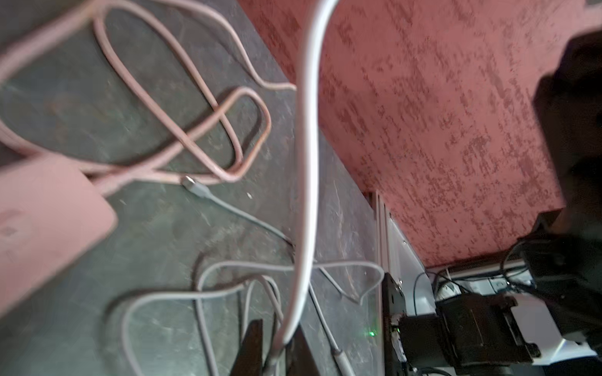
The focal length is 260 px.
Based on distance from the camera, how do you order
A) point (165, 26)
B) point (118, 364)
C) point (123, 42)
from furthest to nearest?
point (165, 26) → point (123, 42) → point (118, 364)

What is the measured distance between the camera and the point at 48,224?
0.331 feet

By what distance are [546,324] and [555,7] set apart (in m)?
0.415

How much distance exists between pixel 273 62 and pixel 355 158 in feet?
0.921

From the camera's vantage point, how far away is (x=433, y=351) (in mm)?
355

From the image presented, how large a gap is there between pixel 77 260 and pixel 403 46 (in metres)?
0.533

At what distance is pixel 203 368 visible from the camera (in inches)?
6.39

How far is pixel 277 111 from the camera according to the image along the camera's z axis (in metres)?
0.379

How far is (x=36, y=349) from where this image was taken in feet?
0.340

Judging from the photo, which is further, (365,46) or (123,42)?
(365,46)

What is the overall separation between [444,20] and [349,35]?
0.150 metres

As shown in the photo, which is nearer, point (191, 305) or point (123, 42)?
point (191, 305)

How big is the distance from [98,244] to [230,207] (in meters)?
0.107

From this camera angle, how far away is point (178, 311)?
16.2 centimetres

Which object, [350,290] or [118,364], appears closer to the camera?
[118,364]

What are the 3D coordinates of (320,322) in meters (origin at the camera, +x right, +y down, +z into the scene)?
(0.019, 0.134, 0.283)

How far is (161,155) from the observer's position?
0.587 ft

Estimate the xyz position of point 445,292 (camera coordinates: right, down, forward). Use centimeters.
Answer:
(36.5, 25.1, 71.5)

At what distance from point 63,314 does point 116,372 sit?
0.039 metres

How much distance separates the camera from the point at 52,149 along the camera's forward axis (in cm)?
13.3

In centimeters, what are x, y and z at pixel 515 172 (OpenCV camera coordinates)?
(42.3, -2.9, 56.6)

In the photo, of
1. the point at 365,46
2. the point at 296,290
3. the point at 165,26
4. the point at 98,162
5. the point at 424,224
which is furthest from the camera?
the point at 424,224

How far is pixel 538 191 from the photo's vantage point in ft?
1.900
